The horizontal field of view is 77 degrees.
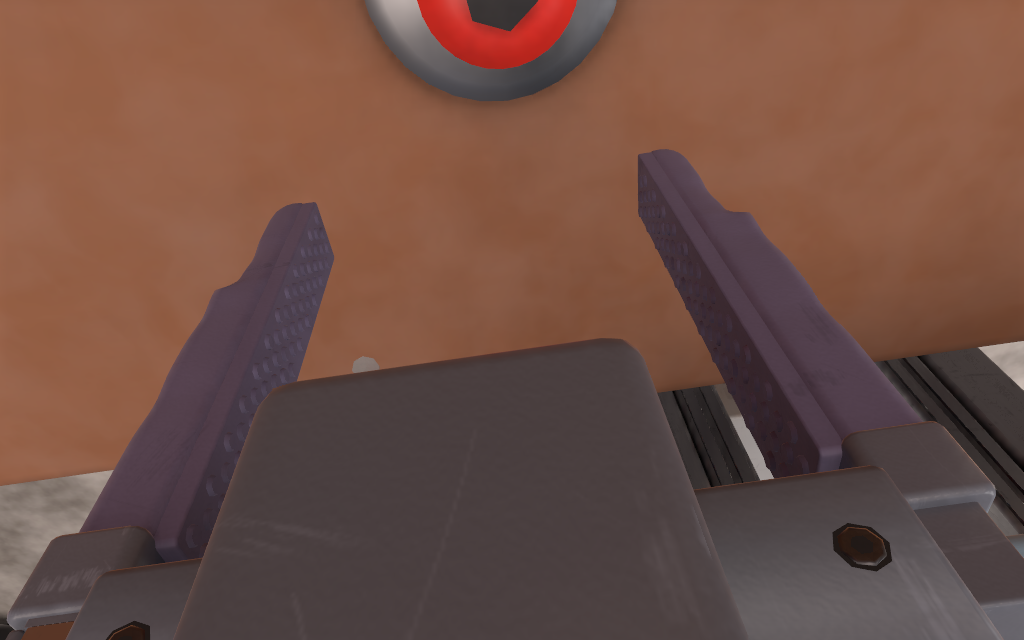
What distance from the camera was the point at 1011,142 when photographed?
274 mm

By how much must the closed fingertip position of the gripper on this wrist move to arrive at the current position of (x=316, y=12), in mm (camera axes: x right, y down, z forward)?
(-61, -79, 61)

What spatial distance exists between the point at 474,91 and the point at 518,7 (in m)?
0.061

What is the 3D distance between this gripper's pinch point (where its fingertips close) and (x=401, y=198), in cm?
11.3

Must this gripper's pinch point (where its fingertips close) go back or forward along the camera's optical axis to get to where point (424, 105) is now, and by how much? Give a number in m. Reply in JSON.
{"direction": "forward", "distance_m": 0.082}

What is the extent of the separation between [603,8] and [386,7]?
74 millimetres

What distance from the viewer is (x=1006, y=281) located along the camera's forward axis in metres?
0.318

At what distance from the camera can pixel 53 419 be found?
32.7cm

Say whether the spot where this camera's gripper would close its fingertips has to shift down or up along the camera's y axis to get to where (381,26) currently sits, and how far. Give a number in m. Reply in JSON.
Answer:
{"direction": "up", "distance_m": 0.072}

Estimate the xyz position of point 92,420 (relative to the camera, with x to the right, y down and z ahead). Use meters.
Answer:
(-0.215, 0.052, 0.329)

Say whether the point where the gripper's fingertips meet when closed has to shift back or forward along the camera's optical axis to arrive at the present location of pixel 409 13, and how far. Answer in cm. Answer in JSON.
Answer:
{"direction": "forward", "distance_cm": 5.2}

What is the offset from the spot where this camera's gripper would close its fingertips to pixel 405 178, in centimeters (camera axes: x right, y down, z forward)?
(-3.6, -2.9, 9.9)

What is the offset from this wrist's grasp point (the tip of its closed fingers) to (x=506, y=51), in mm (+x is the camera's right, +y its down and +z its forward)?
(6, -51, 26)

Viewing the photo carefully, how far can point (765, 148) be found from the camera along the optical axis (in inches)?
10.56

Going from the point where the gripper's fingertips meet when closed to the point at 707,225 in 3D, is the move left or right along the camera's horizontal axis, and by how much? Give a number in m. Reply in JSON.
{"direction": "right", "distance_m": 0.046}

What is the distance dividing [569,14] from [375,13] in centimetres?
7.1

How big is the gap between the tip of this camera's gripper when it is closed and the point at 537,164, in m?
0.107

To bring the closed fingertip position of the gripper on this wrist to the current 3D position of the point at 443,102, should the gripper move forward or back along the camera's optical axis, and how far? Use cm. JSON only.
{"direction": "forward", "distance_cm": 8.2}

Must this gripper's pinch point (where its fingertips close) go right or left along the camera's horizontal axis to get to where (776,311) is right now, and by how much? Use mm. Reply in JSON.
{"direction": "right", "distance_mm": 50}

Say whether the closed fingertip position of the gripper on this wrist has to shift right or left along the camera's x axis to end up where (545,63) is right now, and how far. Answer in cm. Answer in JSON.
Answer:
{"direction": "right", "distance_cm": 2.0}
